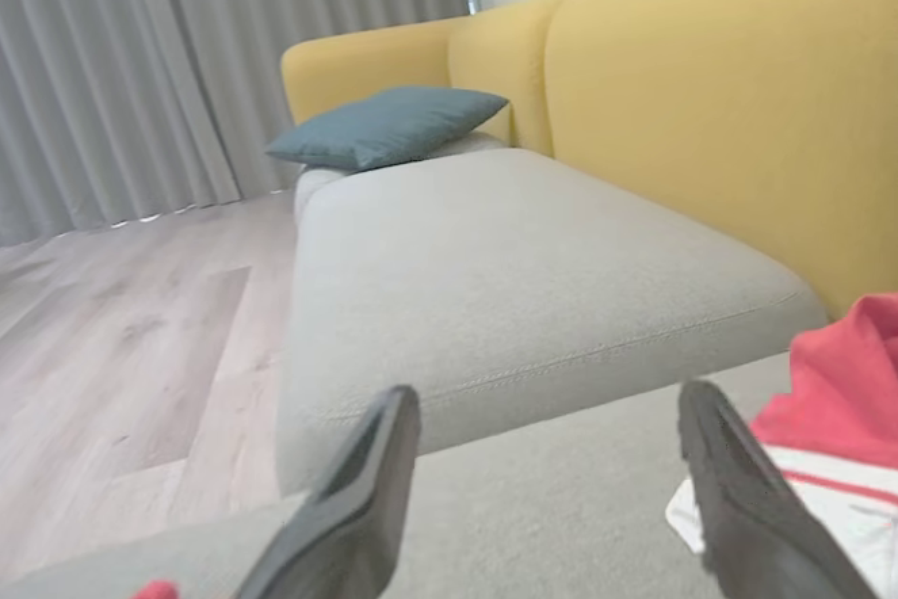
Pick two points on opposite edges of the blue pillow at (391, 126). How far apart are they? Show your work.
Physical size ≈ 64.0 cm
Edge pixels: (270, 153), (507, 101)
Size in pixels = √((507 - 270)² + (153 - 101)²) = 243 px
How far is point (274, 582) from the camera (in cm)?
6.7
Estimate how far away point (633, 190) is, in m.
1.173
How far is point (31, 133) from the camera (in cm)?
305.8
